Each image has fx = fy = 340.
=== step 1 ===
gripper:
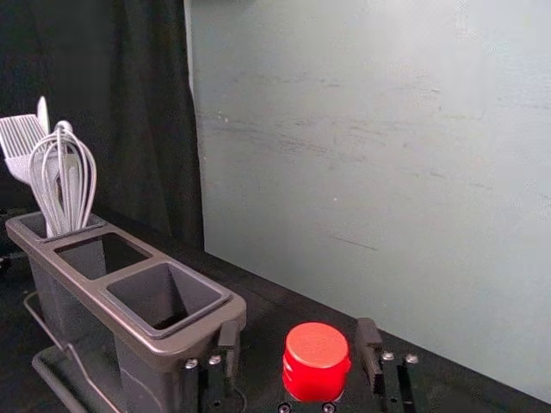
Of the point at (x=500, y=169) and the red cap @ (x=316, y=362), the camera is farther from the point at (x=500, y=169).
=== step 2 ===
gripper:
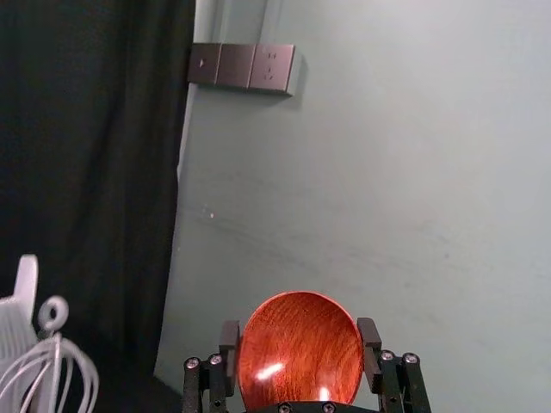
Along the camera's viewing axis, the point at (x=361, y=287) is 0.64 metres out.
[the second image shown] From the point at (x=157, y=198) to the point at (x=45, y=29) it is 0.39 metres.
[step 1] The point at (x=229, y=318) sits 0.18 metres from the camera.
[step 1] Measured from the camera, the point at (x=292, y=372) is 0.15 metres away.
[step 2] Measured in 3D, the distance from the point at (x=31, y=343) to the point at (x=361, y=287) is 0.55 metres.
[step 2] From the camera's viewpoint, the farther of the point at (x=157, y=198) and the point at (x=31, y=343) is the point at (x=157, y=198).
